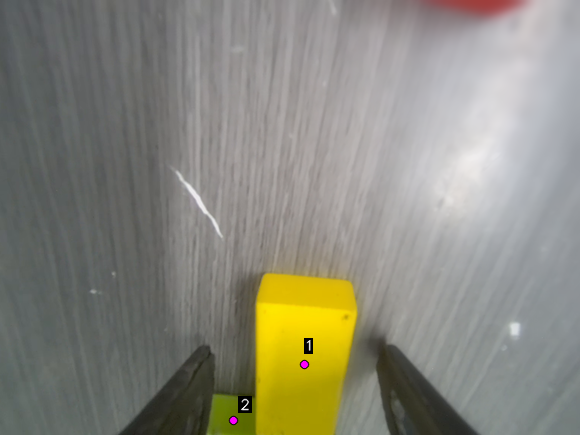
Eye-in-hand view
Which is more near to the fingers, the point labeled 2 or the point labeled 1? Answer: The point labeled 1
